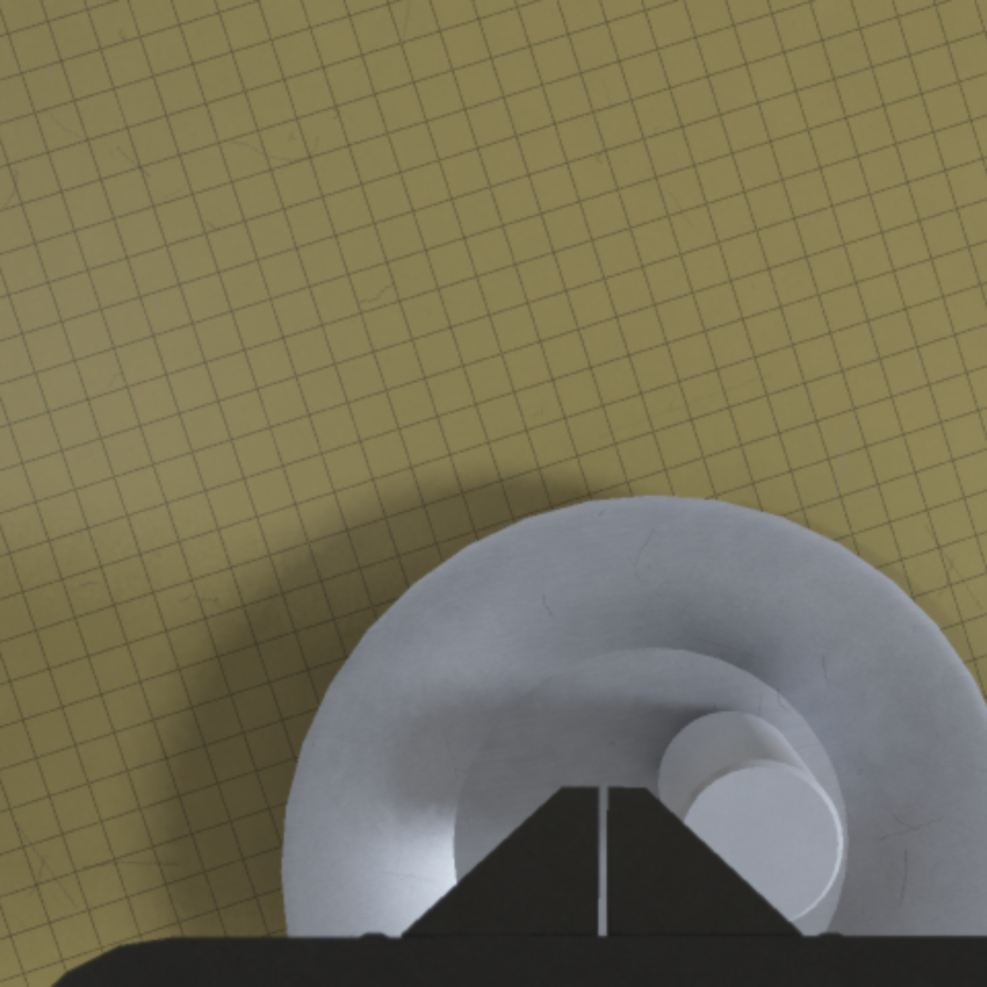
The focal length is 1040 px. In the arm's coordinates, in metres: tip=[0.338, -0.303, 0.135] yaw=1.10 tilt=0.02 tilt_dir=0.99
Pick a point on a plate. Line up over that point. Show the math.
Plate: pixel (605, 696)
Going straight down, the gripper lands at: (595, 689)
Offset right in the image: about 0.002 m
Offset up in the image: about -0.002 m
Image right, in the arm's axes = (cos(yaw), sin(yaw)) = (cos(1.10), sin(1.10)) = (0.454, 0.891)
Image up, in the arm's axes = (-sin(yaw), cos(yaw)) = (-0.891, 0.454)
Move = offset right * image right + offset up * image up = 0.002 * (0.454, 0.891) + (-0.002) * (-0.891, 0.454) = (0.003, 0.001) m
Goal = tip + move = (0.338, -0.303) + (0.003, 0.001) = (0.341, -0.302) m
Length of the move = sqrt(0.003^2 + 0.001^2) = 0.003 m
Lined up to begin with (within 0.02 m)? 0.003 < 0.02, so yes
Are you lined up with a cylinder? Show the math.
Cylinder: pixel (755, 807)
Going straight down, the gripper lands at: (595, 689)
Offset right in the image: about 0.031 m
Offset up in the image: about -0.014 m
Image right, in the arm's axes = (cos(yaw), sin(yaw)) = (cos(1.10), sin(1.10)) = (0.454, 0.891)
Image up, in the arm's axes = (-sin(yaw), cos(yaw)) = (-0.891, 0.454)
Move = offset right * image right + offset up * image up = 0.031 * (0.454, 0.891) + (-0.014) * (-0.891, 0.454) = (0.027, 0.021) m
Goal = tip + move = (0.338, -0.303) + (0.027, 0.021) = (0.365, -0.282) m
Length of the move = sqrt(0.027^2 + 0.021^2) = 0.034 m
Lined up (within 0.02 m)? 0.034 >= 0.02, so no
